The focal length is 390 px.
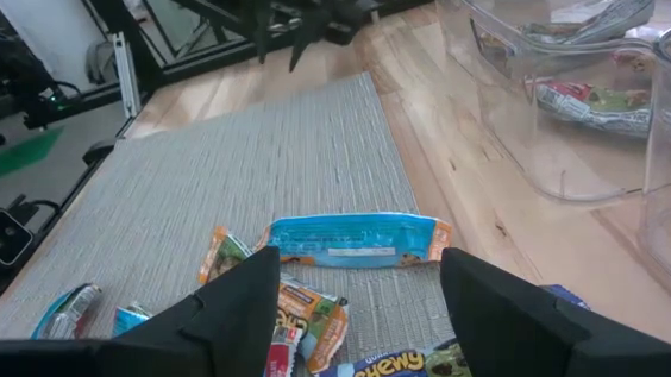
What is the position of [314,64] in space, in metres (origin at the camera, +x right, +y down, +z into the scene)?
(-0.032, -0.187, 0.586)

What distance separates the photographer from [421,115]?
38.7 cm

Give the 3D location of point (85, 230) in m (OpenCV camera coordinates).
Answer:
(-0.254, 0.042, 0.381)

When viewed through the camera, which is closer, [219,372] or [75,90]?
[219,372]

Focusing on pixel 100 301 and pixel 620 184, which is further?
pixel 100 301

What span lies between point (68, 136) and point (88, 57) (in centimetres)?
348.2

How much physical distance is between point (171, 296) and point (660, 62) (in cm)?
31.0

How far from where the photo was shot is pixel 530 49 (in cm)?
21.6

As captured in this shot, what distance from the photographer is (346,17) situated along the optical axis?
49.7 cm

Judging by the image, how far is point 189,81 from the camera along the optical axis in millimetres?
701

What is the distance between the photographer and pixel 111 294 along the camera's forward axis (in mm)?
295

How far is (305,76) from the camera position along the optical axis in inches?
21.89

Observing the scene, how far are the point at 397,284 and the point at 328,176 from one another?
136 millimetres

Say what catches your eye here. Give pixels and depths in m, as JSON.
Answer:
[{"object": "blue bar", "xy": [352, 240], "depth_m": 0.259}]

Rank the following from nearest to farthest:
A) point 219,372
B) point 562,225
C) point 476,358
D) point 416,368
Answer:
point 219,372, point 476,358, point 416,368, point 562,225

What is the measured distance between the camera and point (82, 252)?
1.144 feet

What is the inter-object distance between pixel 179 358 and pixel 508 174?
0.287 metres

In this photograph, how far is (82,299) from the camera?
268 millimetres
